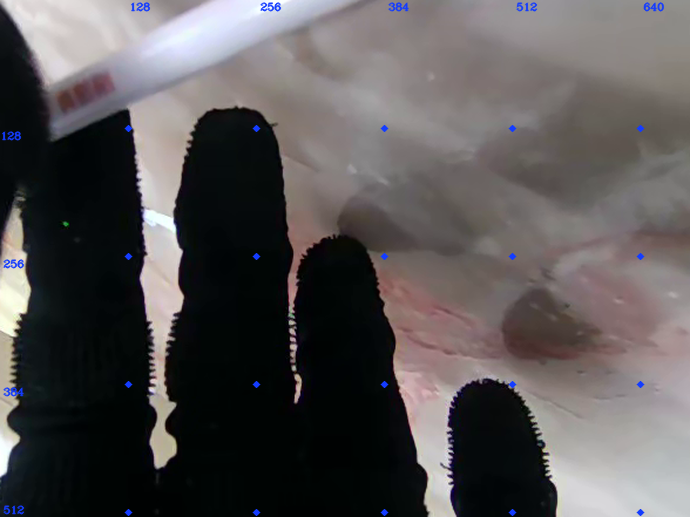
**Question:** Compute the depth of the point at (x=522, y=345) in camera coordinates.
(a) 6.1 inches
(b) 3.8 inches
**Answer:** (a) 6.1 inches

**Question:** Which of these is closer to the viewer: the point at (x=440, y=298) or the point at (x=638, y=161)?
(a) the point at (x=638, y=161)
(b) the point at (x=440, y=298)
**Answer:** (a) the point at (x=638, y=161)

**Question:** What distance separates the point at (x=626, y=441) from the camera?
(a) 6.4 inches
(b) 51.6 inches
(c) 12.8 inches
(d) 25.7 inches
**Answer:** (a) 6.4 inches

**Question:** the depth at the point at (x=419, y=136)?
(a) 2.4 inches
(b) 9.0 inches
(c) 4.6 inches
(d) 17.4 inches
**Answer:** (c) 4.6 inches

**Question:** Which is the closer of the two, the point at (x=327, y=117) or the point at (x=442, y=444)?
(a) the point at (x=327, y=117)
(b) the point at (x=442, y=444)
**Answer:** (a) the point at (x=327, y=117)

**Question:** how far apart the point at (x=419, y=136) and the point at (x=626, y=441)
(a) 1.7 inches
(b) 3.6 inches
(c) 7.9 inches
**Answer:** (b) 3.6 inches

